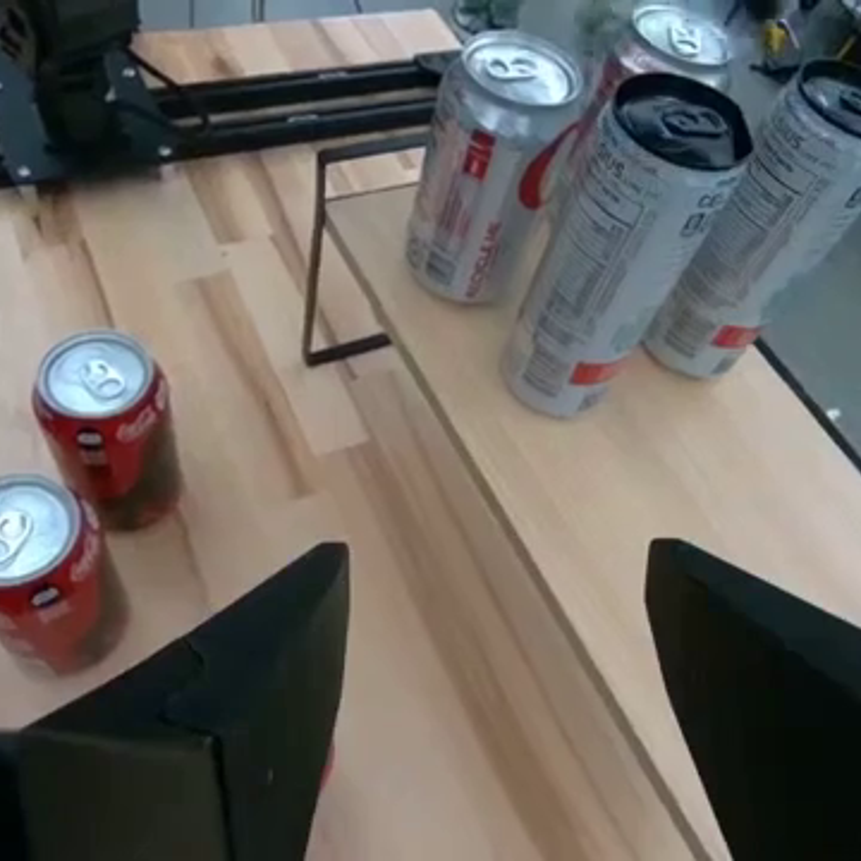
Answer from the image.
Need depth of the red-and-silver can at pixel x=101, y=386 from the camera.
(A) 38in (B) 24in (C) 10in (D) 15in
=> D
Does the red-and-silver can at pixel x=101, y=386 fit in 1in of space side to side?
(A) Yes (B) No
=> B
